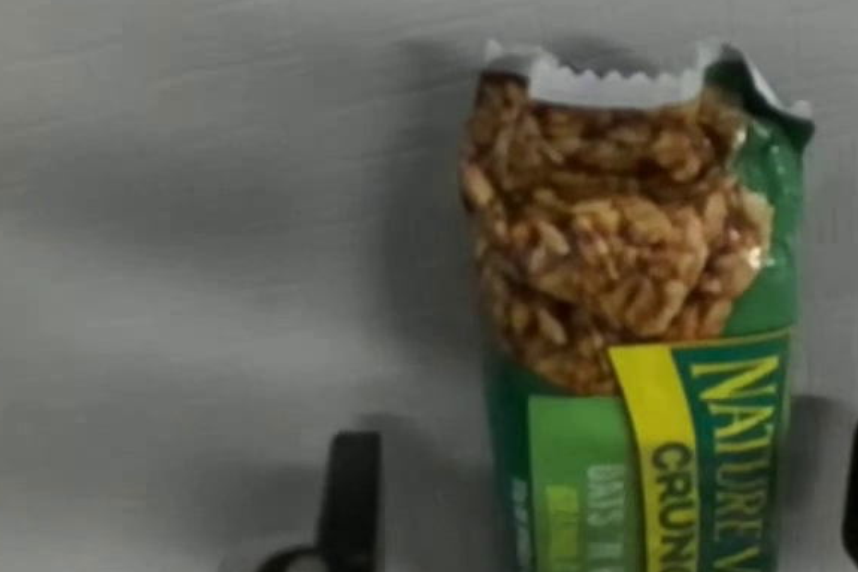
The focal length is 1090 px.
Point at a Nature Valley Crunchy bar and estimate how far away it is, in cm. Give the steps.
Pixel: (630, 171)
Endpoints: (490, 369), (786, 393)
Size in pixels = √((786 - 490)² + (393 - 369)²) = 297 px
Real size ≈ 4.0 cm
Depth = focal length · real size / size in pixels = 1090 · 4.0 / 297 = 14.7 cm
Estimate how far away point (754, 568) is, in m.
0.16
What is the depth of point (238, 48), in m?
0.15
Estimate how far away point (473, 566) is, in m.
0.19
